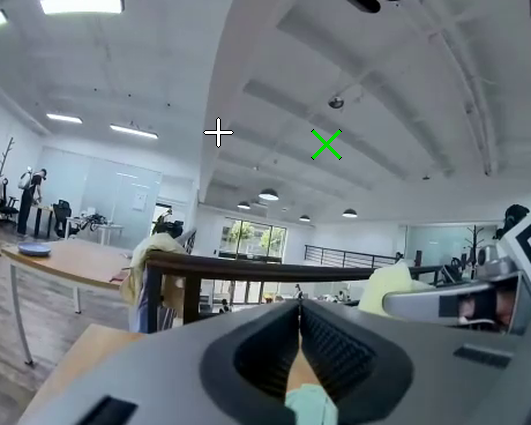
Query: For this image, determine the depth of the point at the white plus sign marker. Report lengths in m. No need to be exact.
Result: 1.9 metres.
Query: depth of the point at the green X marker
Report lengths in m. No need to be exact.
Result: 3.9 metres.
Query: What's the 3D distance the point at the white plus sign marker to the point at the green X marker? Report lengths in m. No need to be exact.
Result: 2.9 metres.
